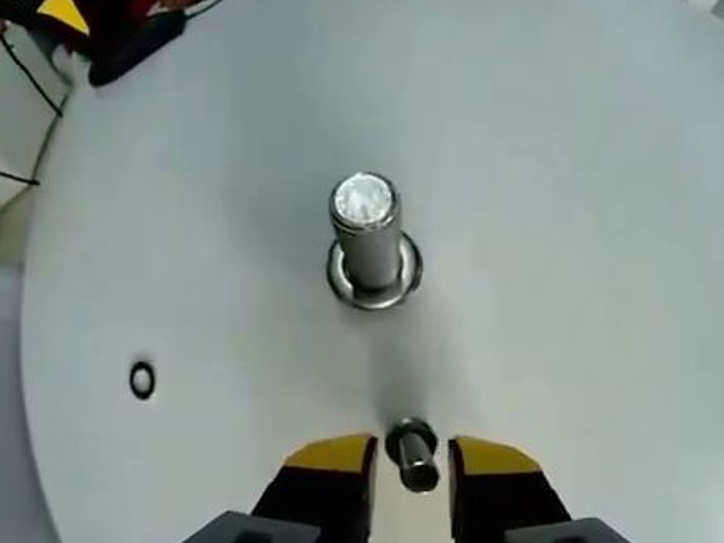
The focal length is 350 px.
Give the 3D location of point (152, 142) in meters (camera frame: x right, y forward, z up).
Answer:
(-0.141, 0.195, 0.086)

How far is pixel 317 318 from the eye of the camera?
0.147m

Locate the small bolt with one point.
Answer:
(413, 453)

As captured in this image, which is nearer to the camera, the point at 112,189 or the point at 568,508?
the point at 568,508

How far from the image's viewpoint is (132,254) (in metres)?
0.168

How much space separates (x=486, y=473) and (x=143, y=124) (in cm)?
27.7

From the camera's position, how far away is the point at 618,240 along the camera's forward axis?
14.7cm

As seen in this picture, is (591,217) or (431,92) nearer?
(591,217)

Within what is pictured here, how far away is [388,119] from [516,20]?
6.47 inches

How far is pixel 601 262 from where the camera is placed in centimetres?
14.5

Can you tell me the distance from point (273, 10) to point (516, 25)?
19.9 cm

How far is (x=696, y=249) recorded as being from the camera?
141 mm

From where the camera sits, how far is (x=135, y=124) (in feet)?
0.672

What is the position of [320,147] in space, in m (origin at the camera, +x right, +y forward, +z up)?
(-0.023, 0.177, 0.065)

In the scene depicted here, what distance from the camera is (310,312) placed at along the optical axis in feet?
0.487

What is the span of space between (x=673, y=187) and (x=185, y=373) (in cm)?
29.6

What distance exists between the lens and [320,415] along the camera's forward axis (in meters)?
0.134

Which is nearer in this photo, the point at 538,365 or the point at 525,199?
the point at 538,365
